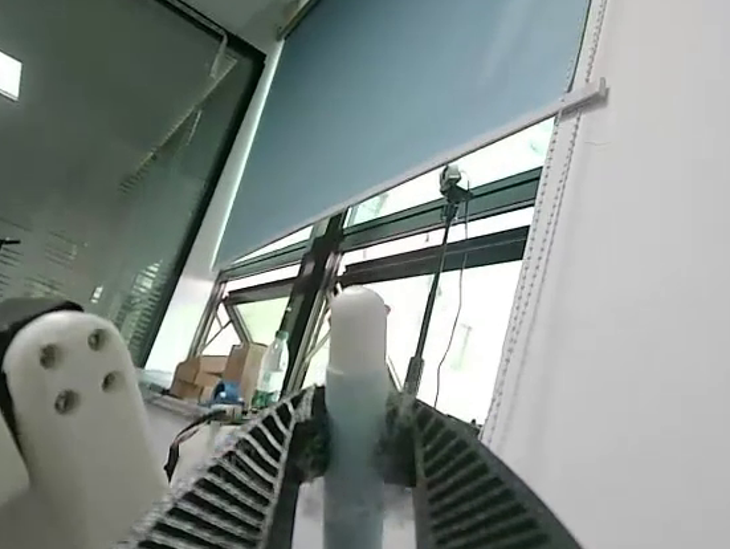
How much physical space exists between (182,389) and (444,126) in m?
1.112

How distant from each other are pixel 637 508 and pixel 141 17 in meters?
2.645

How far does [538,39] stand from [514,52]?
0.054m

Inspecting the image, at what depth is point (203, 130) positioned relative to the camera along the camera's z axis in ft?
8.625

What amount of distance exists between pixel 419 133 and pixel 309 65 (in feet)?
3.700

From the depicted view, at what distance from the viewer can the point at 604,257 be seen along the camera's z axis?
68.2 centimetres

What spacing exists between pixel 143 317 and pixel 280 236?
1.041 m

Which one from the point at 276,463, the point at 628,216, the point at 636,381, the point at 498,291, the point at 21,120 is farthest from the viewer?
the point at 21,120

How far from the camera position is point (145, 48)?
8.338 ft

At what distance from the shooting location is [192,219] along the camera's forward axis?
259.1 centimetres

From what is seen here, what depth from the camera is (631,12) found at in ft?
2.701

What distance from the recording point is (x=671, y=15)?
0.756 meters

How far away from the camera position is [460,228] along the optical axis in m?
1.250

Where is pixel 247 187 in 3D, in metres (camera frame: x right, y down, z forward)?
(-0.440, -0.324, 2.271)

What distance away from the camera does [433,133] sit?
1184 millimetres

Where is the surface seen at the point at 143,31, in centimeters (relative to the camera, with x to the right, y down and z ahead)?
(-90.7, -99.9, 254.1)

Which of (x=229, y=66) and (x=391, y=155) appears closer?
(x=391, y=155)

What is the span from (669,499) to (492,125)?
2.250 ft

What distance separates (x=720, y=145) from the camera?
62.0 centimetres

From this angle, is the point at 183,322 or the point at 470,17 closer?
the point at 470,17

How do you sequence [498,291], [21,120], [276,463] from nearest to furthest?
[276,463]
[498,291]
[21,120]

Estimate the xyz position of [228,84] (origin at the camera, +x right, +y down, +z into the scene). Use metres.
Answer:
(-0.595, -0.831, 2.677)
